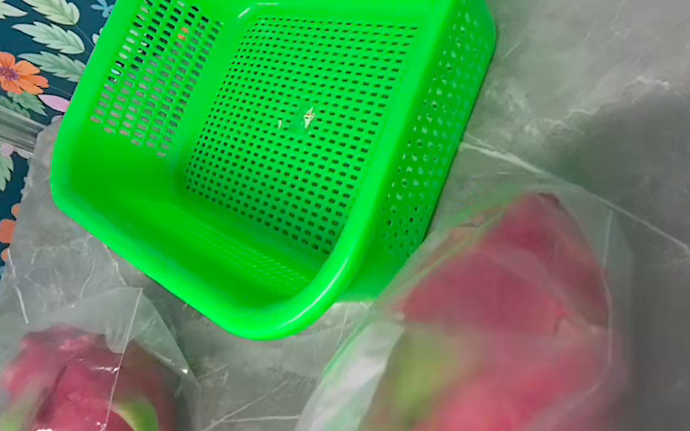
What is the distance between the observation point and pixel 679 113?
0.274 meters

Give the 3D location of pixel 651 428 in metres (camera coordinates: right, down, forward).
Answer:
(0.139, 0.090, 0.242)

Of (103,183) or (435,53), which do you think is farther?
(103,183)

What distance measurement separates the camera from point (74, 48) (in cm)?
70.8

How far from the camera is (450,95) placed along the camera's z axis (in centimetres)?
32.1

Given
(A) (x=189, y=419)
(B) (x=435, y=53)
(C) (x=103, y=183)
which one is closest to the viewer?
(B) (x=435, y=53)

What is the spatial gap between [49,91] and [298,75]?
1.525 feet

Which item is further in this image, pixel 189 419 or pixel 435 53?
pixel 189 419

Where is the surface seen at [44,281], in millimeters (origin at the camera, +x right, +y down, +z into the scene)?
(-336, 69, 680)

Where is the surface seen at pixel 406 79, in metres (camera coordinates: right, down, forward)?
(0.032, -0.062, 0.272)

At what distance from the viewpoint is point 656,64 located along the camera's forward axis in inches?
11.33

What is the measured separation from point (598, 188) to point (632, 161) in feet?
0.070

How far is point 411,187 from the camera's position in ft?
1.026

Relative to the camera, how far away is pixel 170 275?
33.6cm

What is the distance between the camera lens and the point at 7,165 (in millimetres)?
852

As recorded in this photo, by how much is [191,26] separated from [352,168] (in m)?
0.246

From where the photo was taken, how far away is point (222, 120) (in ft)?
1.760

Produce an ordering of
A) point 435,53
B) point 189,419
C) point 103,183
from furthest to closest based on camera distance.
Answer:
1. point 103,183
2. point 189,419
3. point 435,53

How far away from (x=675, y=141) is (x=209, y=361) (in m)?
0.357

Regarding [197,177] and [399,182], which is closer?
[399,182]

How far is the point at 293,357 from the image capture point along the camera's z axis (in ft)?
1.306

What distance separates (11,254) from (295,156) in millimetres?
491

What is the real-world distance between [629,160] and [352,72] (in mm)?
227
